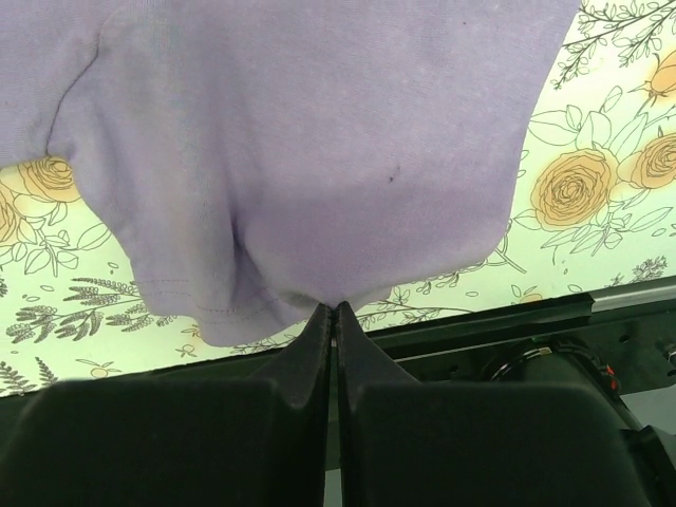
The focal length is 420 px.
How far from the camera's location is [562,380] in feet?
0.68

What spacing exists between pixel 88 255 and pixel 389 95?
0.14 meters

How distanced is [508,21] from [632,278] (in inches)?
6.11

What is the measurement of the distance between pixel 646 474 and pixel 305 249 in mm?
155

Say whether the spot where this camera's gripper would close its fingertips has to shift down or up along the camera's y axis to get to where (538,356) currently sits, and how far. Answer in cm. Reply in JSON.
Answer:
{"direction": "down", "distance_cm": 3.4}

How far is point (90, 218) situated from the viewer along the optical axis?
17.3 centimetres

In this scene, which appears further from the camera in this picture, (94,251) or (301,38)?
(94,251)

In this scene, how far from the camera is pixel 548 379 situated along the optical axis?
21.1cm

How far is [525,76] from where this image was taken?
15.4 cm

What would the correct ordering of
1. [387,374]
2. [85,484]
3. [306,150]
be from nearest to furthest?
[85,484] → [387,374] → [306,150]

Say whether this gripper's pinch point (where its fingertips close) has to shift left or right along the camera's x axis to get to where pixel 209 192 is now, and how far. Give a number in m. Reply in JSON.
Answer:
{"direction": "left", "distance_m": 0.048}

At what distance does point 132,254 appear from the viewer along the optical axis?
0.18 meters

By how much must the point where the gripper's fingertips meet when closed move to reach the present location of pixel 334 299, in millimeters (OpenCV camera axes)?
(0, -1, 38)

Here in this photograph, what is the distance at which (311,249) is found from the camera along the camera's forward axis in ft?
0.59

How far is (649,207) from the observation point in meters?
0.20

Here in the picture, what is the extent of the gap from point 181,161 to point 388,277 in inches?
3.88

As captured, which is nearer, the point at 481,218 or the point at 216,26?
the point at 216,26

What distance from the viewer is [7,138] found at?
0.480ft

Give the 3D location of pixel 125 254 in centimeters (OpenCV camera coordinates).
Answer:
(-9.5, -0.2, 18.4)

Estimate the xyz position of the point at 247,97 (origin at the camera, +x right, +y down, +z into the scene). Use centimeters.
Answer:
(-3.3, -5.8, 14.9)

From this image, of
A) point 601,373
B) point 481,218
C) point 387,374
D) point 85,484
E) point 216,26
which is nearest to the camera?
point 85,484

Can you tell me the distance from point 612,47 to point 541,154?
4.5 cm

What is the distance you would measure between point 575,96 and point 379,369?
0.476 feet

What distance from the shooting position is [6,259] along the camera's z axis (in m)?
0.18

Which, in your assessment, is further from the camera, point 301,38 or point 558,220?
point 558,220

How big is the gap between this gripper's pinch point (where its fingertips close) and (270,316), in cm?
6.0

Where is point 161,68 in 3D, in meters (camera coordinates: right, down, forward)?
(-0.059, -0.063, 0.137)
